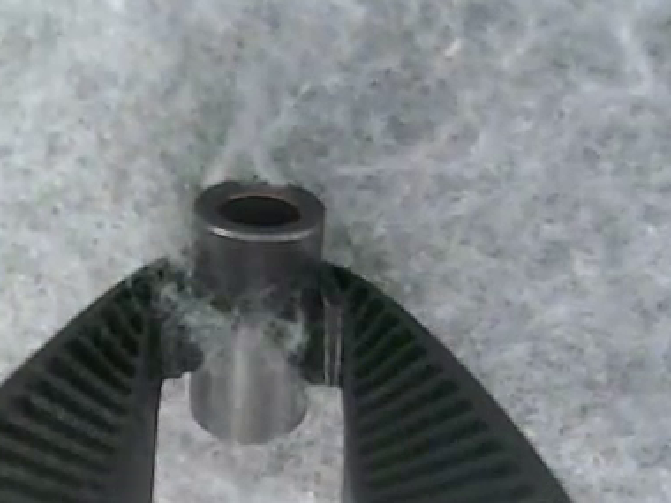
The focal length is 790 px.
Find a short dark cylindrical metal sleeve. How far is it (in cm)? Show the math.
Pixel: (258, 233)
Edges: (250, 442), (260, 183)
Span in the image = sqrt((260 - 250)^2 + (442 - 183)^2) = 259 px
Actual span ≈ 3.5 cm
Distance = focal length * actual span / span in the image = 790 * 3.5 / 259 = 10.7 cm
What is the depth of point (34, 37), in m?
0.109
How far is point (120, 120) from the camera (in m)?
0.113
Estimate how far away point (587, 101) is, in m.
0.109
